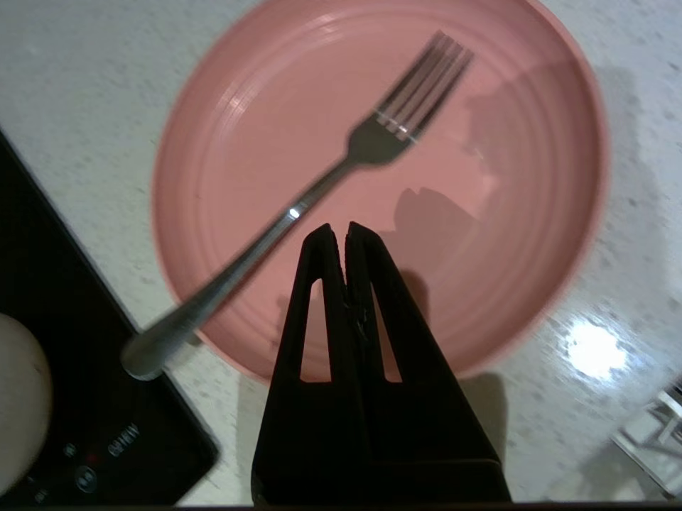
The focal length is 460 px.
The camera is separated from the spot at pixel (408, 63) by 8.3 in.
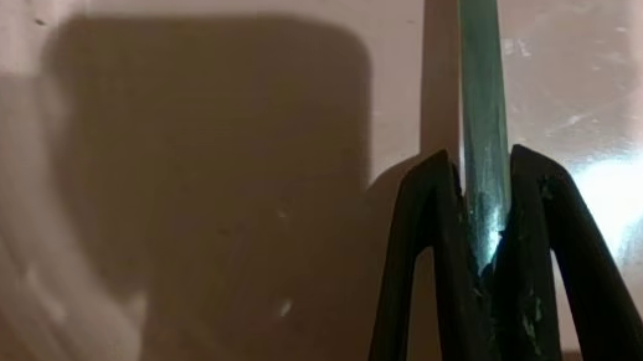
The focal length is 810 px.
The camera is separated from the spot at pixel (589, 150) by 4.9 in.
